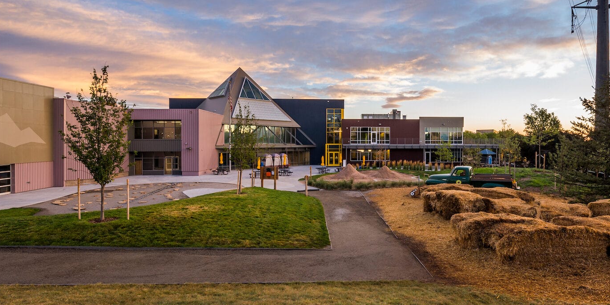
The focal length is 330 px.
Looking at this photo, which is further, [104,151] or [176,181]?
[176,181]

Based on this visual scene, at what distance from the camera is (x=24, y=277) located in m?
8.83

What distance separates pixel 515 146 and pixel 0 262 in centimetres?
3749

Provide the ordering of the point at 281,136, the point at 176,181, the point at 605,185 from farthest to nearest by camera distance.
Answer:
the point at 281,136 > the point at 176,181 > the point at 605,185

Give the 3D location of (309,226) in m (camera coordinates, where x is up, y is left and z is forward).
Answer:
(-3.12, -0.22, 13.97)

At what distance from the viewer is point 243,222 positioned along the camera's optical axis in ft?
44.7

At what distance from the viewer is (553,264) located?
817 centimetres

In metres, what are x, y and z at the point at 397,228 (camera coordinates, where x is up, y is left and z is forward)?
(-3.26, -4.01, 14.05)

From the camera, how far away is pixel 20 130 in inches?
995

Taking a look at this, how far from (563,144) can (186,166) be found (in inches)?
1353

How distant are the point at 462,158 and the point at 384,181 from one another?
21489 mm

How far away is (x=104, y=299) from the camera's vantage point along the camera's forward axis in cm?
708

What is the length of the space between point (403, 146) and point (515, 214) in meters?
38.4

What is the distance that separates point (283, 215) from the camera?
15.2 meters

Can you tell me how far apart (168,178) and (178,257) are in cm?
2558

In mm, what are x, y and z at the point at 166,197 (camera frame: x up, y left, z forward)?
(-2858, 8858, 21636)

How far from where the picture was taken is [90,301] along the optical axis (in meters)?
6.95

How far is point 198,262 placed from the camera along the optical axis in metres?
9.80

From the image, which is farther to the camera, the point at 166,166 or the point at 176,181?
the point at 166,166

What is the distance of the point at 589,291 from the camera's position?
6857 mm

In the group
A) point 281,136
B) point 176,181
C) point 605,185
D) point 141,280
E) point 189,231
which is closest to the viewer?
point 141,280

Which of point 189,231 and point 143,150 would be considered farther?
point 143,150

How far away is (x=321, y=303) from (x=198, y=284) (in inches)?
129
